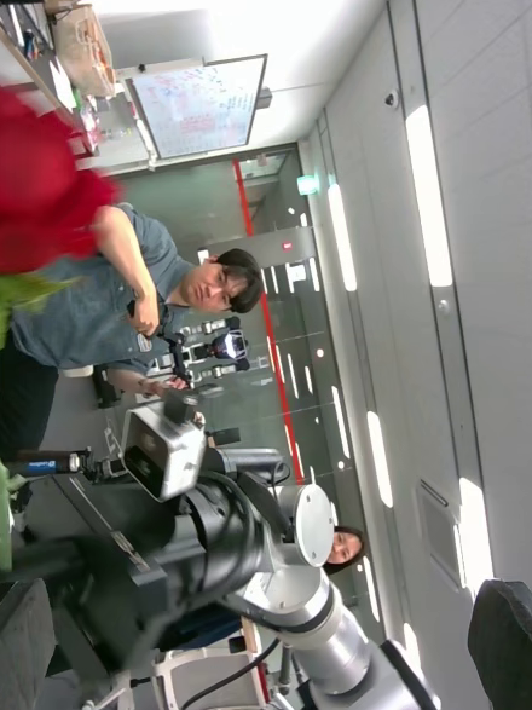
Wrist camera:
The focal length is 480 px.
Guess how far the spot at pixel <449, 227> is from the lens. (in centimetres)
316.6 cm
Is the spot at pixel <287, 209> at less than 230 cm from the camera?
no
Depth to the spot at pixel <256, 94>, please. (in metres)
3.667 m
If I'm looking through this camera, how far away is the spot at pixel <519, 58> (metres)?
2.328 m
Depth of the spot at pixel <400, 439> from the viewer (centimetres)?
457.7 cm
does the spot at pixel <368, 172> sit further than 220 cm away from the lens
yes
